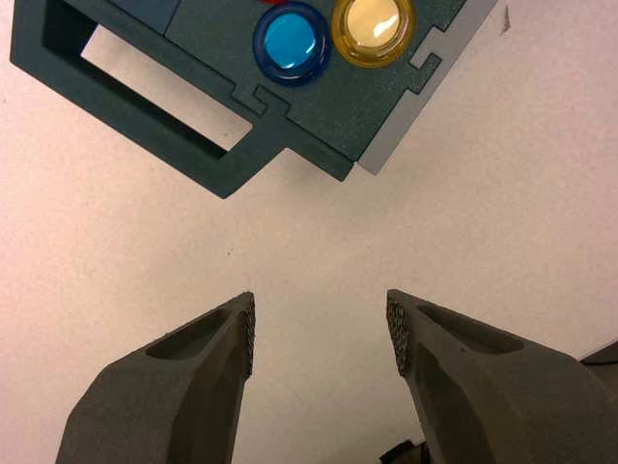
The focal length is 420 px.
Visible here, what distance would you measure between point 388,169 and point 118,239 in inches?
7.74

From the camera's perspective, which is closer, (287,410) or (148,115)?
(148,115)

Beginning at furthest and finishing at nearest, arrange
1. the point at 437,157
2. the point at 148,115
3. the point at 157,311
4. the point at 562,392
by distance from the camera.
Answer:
the point at 157,311 > the point at 437,157 > the point at 148,115 > the point at 562,392

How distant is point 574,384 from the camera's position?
75 mm

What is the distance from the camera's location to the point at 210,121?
27.2cm

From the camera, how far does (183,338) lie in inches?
3.83

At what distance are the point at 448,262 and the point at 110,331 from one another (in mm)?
257

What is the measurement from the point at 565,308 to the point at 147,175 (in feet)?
0.984

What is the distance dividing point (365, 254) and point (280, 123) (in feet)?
0.441

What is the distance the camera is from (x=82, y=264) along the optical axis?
0.305 meters

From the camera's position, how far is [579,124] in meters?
0.258

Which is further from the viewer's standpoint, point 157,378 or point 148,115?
point 148,115

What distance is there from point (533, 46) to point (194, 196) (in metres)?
0.230

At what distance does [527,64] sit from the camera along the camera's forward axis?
251 millimetres

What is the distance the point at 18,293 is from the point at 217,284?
0.527 feet

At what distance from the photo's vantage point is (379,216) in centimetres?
28.1

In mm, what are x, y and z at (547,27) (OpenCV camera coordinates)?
(138, -118, 245)

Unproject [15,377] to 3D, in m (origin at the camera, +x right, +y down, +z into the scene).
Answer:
(-0.244, 0.121, 0.337)

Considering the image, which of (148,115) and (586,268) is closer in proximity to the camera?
(148,115)

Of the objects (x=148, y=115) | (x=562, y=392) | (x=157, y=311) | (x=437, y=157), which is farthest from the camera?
(x=157, y=311)

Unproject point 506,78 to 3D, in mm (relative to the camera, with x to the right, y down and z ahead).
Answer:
(118, -92, 254)

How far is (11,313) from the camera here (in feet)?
1.053

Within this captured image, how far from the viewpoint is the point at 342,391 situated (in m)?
0.318
